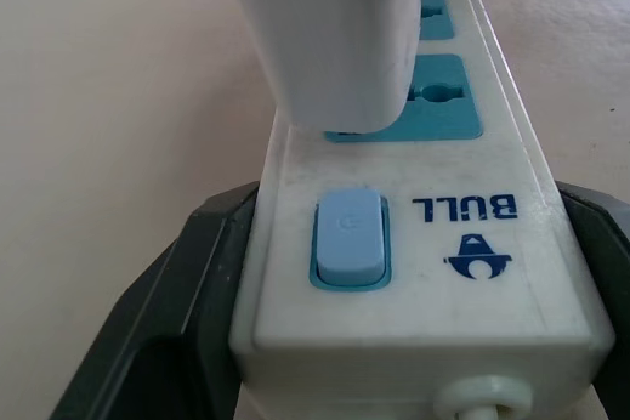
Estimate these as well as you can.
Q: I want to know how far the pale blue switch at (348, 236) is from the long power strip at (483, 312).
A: 2.3 cm.
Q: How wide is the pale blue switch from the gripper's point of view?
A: 1.1 cm.
